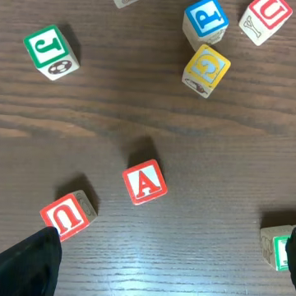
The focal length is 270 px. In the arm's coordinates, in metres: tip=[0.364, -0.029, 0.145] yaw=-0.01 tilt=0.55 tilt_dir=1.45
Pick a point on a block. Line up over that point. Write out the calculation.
Block: at (144, 181)
Going straight down, the gripper lands at: (159, 200)
Error right in the image ≈ -0.014 m
Error up in the image ≈ 0.019 m
Image right, in the arm's axes = (cos(yaw), sin(yaw)) = (cos(-0.01), sin(-0.01)) = (1.000, -0.010)
Image up, in the arm's axes = (-sin(yaw), cos(yaw)) = (0.010, 1.000)
Move = error right * image right + error up * image up = -0.014 * (1.000, -0.010) + 0.019 * (0.010, 1.000) = (-0.014, 0.019) m
New position = tip + move = (0.364, -0.029) + (-0.014, 0.019) = (0.350, -0.010) m
Distance to move = sqrt((-0.014)^2 + 0.019^2) = 0.024 m
Lined up to begin with (within 0.02 m)? 0.024 >= 0.02, so no
